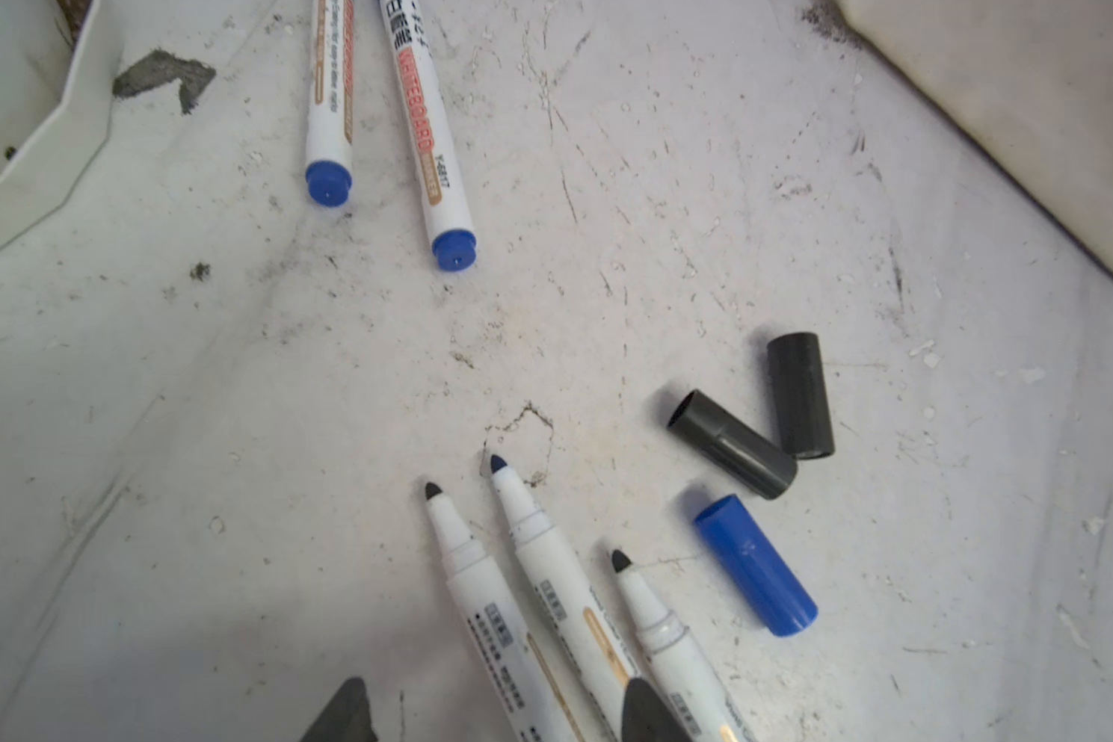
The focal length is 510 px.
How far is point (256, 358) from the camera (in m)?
0.147
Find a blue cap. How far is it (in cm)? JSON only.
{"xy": [750, 561], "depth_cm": 13.1}
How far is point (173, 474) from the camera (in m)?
0.136
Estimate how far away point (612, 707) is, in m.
0.119
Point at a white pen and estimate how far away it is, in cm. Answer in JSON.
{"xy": [551, 741], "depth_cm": 11.9}
